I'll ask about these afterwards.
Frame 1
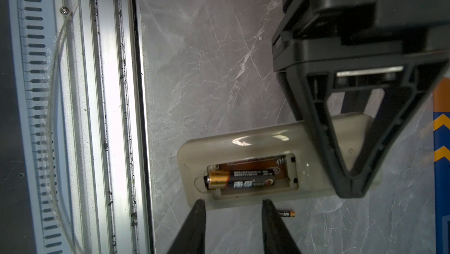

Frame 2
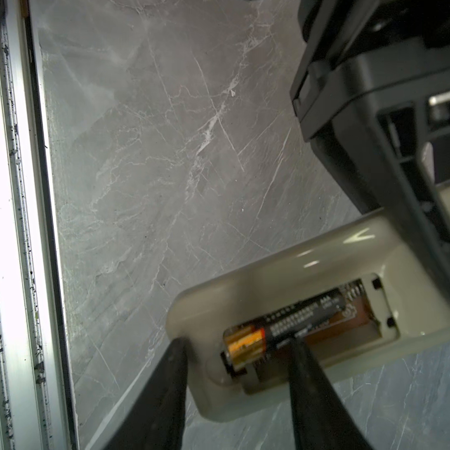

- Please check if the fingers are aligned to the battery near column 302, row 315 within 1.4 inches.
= yep
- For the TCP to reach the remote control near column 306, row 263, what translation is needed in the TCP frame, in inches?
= right: 0.9, up: 0.9, forward: 0.6
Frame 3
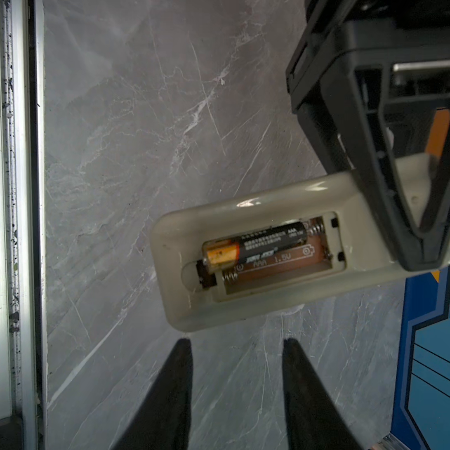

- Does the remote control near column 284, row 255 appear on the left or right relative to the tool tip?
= right
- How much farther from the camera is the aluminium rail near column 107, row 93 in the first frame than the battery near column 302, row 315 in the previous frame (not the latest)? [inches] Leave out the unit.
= 6.2
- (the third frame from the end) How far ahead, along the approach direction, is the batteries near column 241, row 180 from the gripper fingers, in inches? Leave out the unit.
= 0.7
